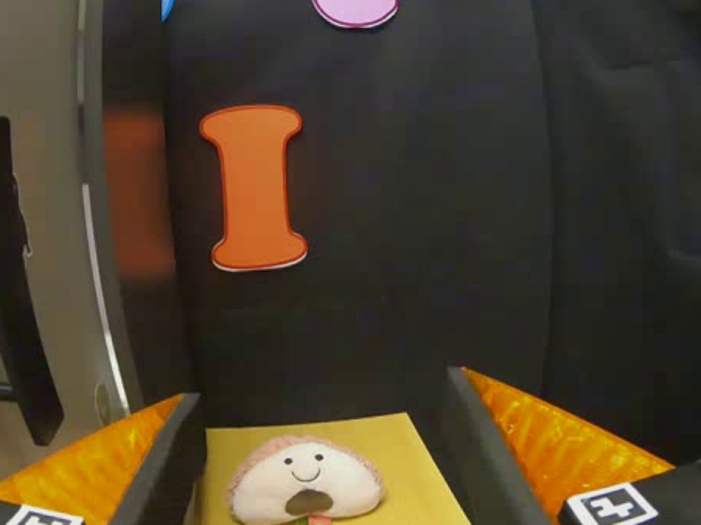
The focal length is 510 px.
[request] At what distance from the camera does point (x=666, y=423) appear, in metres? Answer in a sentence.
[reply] From where the picture was taken, point (x=666, y=423) is about 0.760 metres away.
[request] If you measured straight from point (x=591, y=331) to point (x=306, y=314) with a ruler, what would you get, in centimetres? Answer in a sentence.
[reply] distance from point (x=591, y=331) to point (x=306, y=314) is roughly 57.0 centimetres
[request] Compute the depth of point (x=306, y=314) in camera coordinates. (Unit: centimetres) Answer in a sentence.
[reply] The distance from the camera to point (x=306, y=314) is 94.0 centimetres.
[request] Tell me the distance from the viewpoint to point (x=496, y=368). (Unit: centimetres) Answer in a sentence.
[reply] From the viewpoint of this photo, point (x=496, y=368) is 101.5 centimetres away.
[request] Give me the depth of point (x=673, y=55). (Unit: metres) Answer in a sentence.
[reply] Looking through the camera, point (x=673, y=55) is about 0.652 metres away.
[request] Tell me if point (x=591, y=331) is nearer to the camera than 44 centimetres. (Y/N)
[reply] N
